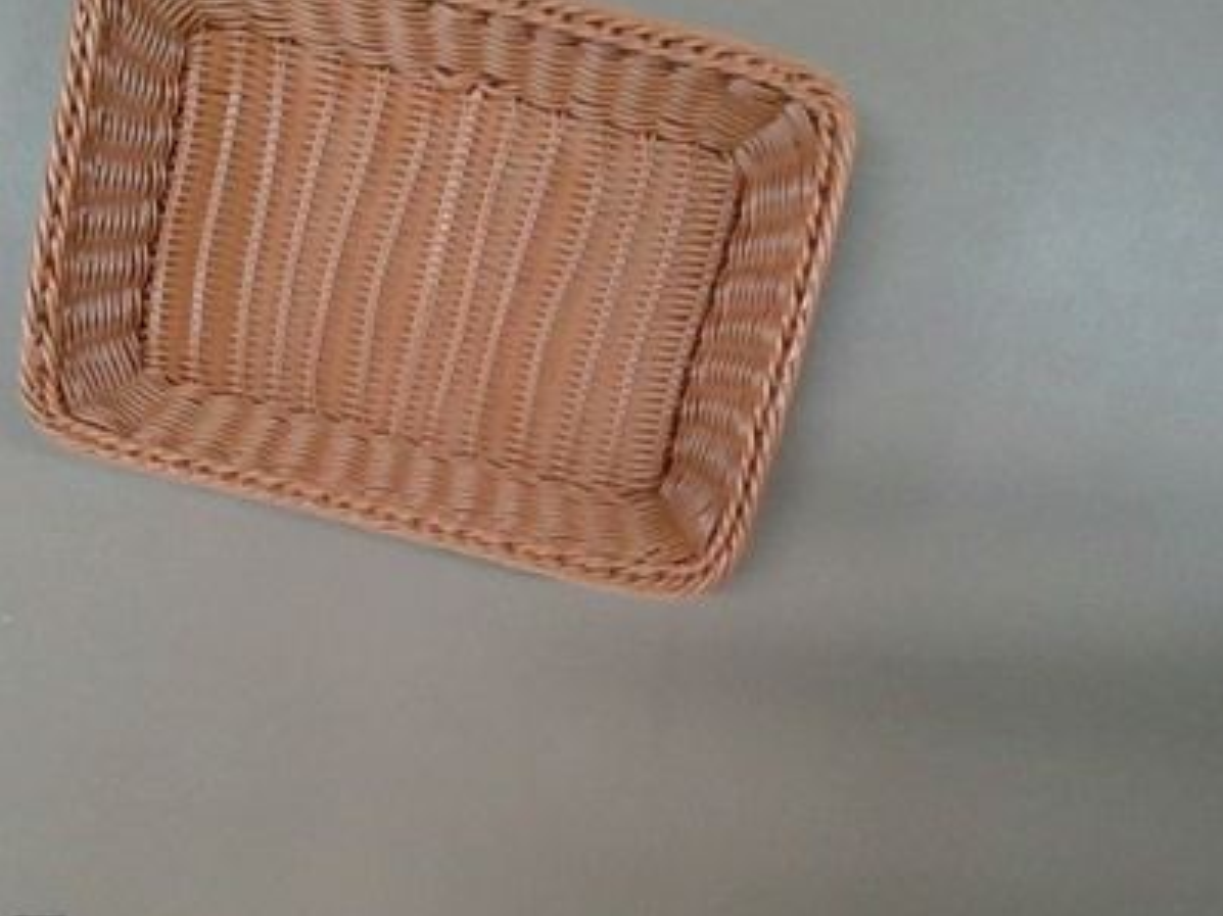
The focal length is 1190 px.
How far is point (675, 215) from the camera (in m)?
0.578
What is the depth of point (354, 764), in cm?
63.8
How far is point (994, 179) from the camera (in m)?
0.572
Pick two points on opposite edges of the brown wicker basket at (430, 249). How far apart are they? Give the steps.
Physical size ≈ 34.0 cm
Edges: (55, 153), (802, 347)
Size in pixels = sqrt((802 - 55)^2 + (347 - 153)^2) = 772 px
